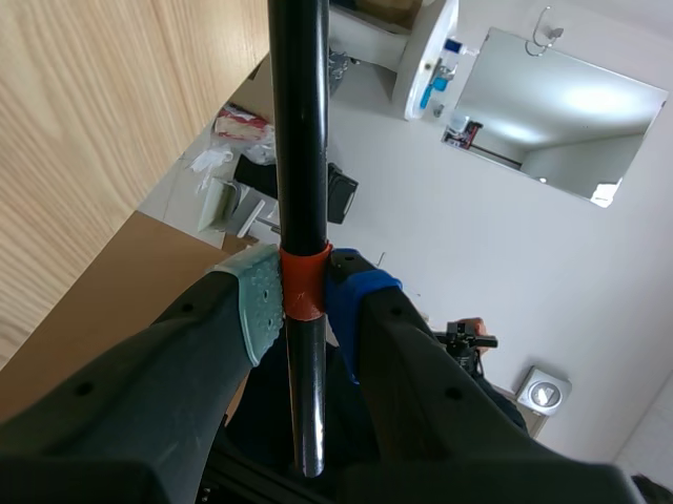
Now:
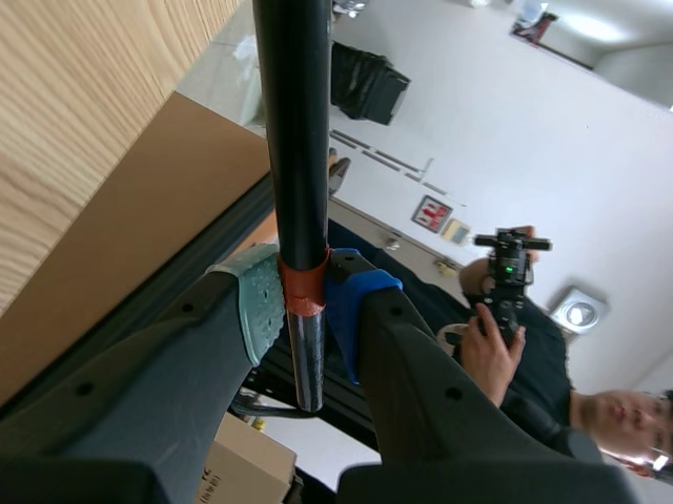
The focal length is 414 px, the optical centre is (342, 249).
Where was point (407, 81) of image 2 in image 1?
[355, 184]
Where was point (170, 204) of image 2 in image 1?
[121, 316]
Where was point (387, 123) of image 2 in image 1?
[340, 222]
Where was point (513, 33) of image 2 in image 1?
[445, 140]
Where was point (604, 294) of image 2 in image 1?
[563, 372]
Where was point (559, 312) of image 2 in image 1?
[524, 394]
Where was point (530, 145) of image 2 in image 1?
[473, 235]
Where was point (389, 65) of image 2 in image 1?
[338, 171]
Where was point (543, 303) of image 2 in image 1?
[507, 387]
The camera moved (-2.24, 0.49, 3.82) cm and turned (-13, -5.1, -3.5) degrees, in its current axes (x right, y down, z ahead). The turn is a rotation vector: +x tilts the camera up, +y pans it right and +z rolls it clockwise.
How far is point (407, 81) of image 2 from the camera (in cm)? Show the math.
Same point in image 1: (355, 184)
Lens distortion: small
With the camera's turn undone = (355, 184) rotated by (13, 5.1, 3.5) degrees = (402, 84)
Shift in x = 402 - 407 = -5 px, too small to triangulate
Estimated depth: about 196.9 cm
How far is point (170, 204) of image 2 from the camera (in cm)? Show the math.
Same point in image 1: (121, 316)
Lens distortion: small
With the camera's turn undone = (121, 316) rotated by (13, 5.1, 3.5) degrees = (167, 209)
Shift in y = 209 - 204 = 5 px, too small to triangulate
Estimated depth: about 55.0 cm
